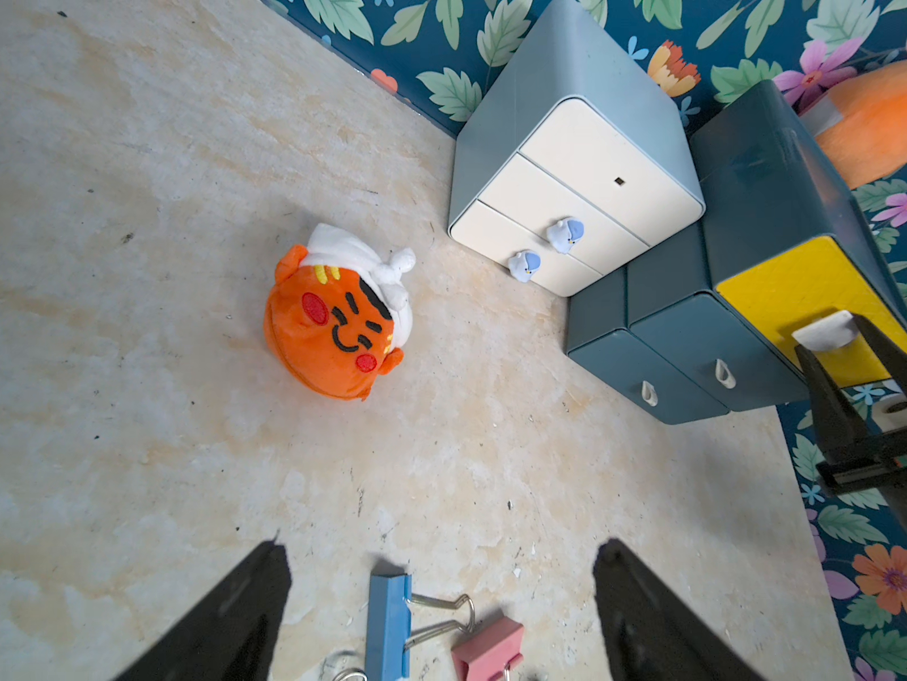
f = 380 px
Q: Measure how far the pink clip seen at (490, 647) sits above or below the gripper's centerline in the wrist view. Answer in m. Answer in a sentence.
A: Moving 0.199 meters down aligns it.
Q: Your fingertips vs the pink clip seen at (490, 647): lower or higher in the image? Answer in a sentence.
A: In the image, the fingertips appear higher than the pink clip seen at (490, 647).
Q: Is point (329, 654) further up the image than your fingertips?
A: No.
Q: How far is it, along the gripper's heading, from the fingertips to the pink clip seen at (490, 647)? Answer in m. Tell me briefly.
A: Approximately 0.079 meters.
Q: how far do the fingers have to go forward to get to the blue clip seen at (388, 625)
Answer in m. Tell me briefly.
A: Roughly 0.070 meters.
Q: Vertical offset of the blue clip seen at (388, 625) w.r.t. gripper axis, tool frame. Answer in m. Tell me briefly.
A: Estimate: 0.157 meters down.
